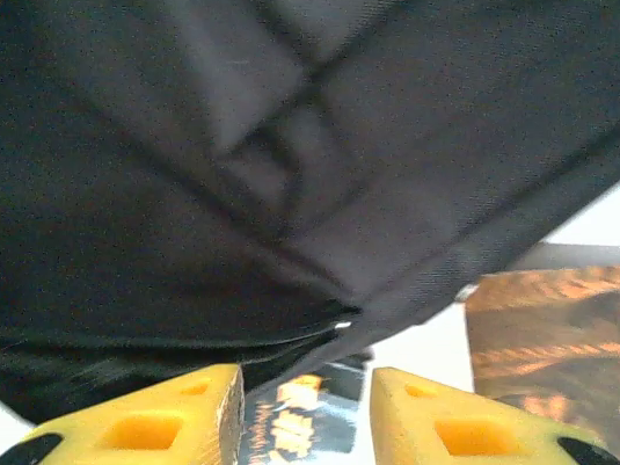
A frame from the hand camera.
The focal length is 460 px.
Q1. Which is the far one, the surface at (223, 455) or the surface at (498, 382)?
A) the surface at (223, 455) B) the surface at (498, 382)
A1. B

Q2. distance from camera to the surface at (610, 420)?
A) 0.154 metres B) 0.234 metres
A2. B

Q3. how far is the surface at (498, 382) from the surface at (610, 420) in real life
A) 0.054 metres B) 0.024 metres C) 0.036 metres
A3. A

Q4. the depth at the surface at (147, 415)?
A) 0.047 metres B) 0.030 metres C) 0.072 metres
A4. C

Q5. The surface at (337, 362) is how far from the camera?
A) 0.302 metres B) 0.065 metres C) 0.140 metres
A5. A

